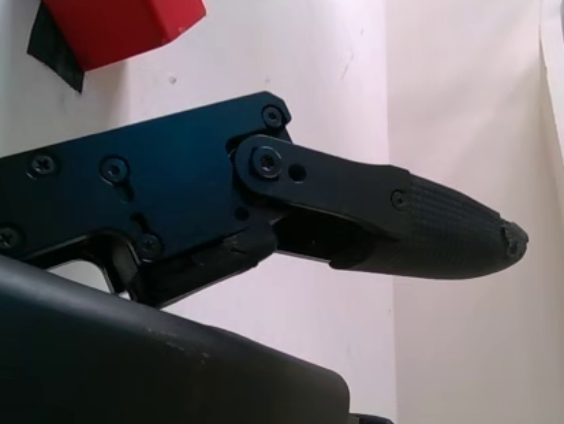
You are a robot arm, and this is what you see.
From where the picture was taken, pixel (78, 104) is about 0.238 m away.
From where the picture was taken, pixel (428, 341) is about 0.753 m away.
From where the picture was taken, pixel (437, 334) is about 0.752 m away.
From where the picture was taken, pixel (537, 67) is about 0.927 m away.
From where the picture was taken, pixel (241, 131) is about 0.095 m away.
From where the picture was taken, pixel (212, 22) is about 0.360 m away.
